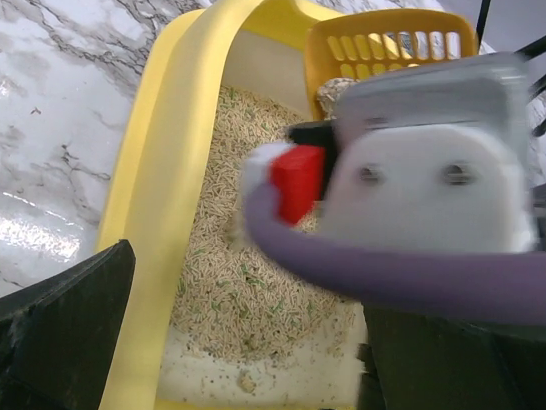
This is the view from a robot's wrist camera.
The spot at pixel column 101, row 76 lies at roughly 32 centimetres from the camera.
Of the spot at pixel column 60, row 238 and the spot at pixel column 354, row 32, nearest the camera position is the spot at pixel column 354, row 32.
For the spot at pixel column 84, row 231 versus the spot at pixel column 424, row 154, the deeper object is the spot at pixel column 84, row 231.
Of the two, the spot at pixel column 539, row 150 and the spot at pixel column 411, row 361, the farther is the spot at pixel column 539, row 150.
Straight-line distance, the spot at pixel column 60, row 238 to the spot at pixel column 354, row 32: 24 centimetres.
